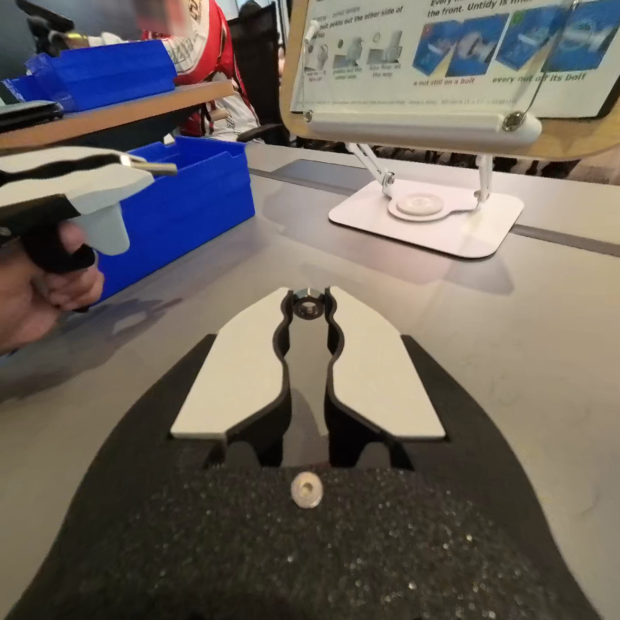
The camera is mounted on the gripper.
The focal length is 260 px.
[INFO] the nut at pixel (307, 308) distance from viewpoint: 14.0 centimeters.
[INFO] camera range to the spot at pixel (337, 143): 246.9 centimeters.
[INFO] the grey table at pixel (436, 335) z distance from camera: 22.3 centimeters.
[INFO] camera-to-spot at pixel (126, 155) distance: 19.2 centimeters.
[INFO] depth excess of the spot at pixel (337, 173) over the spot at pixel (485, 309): 28.6 centimeters.
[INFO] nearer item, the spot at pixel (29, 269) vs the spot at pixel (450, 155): The spot at pixel (29, 269).
